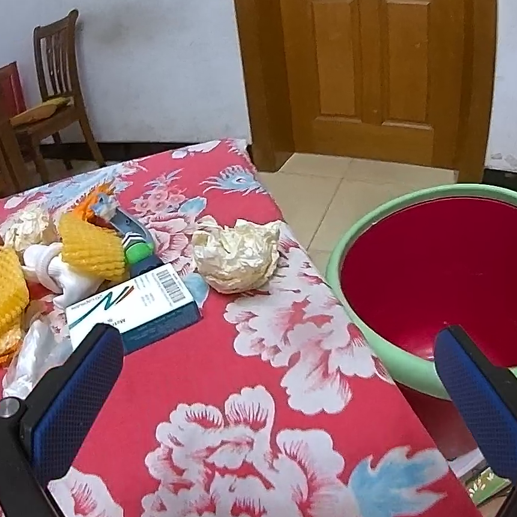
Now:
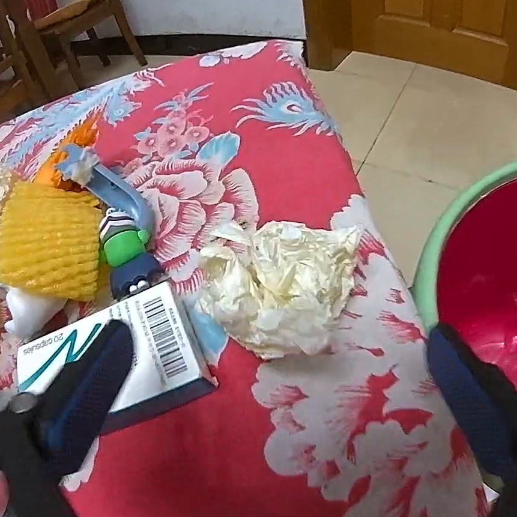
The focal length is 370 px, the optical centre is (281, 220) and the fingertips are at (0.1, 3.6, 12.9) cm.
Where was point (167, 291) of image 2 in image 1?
[171, 267]
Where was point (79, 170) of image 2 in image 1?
[107, 209]
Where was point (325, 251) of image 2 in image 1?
[259, 233]
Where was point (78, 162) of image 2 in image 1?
[107, 204]
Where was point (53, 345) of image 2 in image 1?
[94, 302]
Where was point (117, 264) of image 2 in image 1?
[135, 261]
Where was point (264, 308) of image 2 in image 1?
[228, 255]
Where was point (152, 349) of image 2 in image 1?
[163, 292]
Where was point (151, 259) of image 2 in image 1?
[157, 258]
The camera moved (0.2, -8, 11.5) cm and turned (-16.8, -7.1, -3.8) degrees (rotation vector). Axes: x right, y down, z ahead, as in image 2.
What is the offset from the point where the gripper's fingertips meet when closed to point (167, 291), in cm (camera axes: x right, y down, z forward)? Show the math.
Match in image 1: (171, 267)
Lens distortion: small
With the camera's turn undone = (171, 267) rotated by (16.8, 7.1, 3.8) degrees = (220, 152)
Parallax in y = 152 − 291 = -139 px
Pixels from centre = 152 − 220 = -68 px
Depth = (focal length × move down − pixels from centre × move ahead) / parallax = (370 × (-8) − (-68) × 11.5) / (-139) = (-2960 − (-782)) / (-139) = -2178 / (-139) = 15.7 cm
Right of the camera ≈ -5.1 cm
Down from the camera ≈ 3.1 cm
Offset = (right, down, depth) − fingertips = (-5.1, 3.1, 15.7) − (0.1, 3.6, 12.9) = (-5.2, -0.5, 2.8) cm
Between the fingers? no
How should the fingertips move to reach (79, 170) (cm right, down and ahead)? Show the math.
Match in image 1: (107, 209)
Lens distortion: large, but it mostly cancels out here
With the camera's turn undone = (107, 209) rotated by (16.8, 7.1, 3.8) degrees = (157, 89)
Parallax in y = 89 − 170 = -81 px
Pixels from centre = 89 − 220 = -131 px
Depth = (focal length × move down − pixels from centre × move ahead) / parallax = (370 × (-8) − (-131) × 11.5) / (-81) = (-2960 − (-1506.5)) / (-81) = -1453.5 / (-81) = 17.9 cm
Right of the camera ≈ -11.0 cm
Down from the camera ≈ -2.7 cm
Offset = (right, down, depth) − fingertips = (-11.0, -2.7, 17.9) − (0.1, 3.6, 12.9) = (-11.1, -6.3, 5.0) cm
Between the fingers? no
